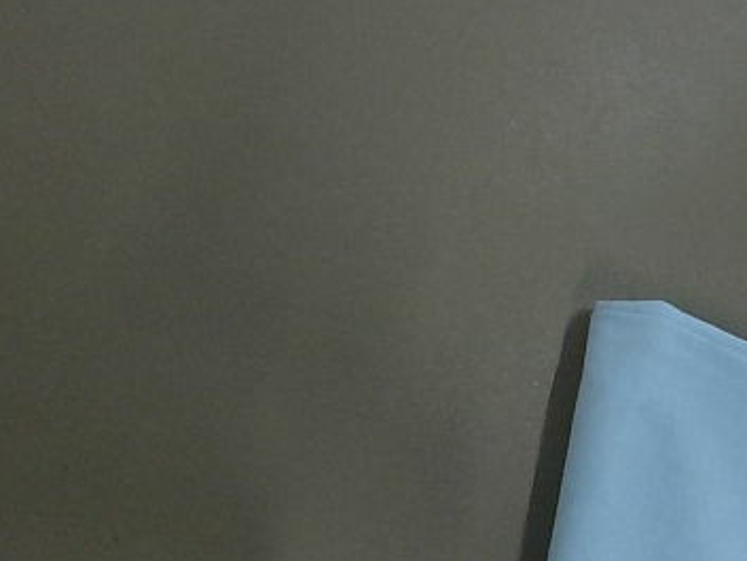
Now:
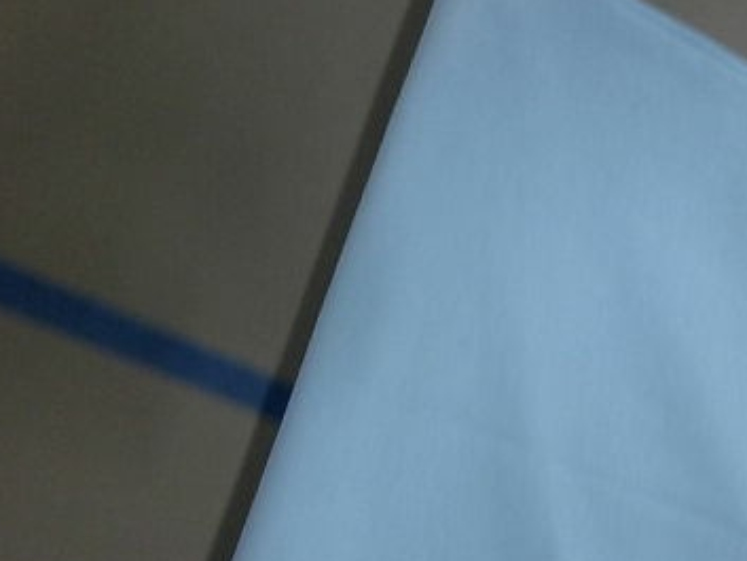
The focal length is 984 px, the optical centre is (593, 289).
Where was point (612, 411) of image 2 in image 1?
out of view
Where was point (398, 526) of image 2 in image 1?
out of view
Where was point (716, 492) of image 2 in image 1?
out of view
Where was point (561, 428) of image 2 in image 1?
out of view
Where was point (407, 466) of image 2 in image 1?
out of view
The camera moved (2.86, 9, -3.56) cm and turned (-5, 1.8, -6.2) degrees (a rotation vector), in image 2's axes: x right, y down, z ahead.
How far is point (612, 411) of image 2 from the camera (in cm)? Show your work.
In image 1: out of view, so can't triangulate
Estimated depth ≈ 29.4 cm
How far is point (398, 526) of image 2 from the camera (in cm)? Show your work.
In image 1: out of view, so can't triangulate
Estimated depth ≈ 25.4 cm
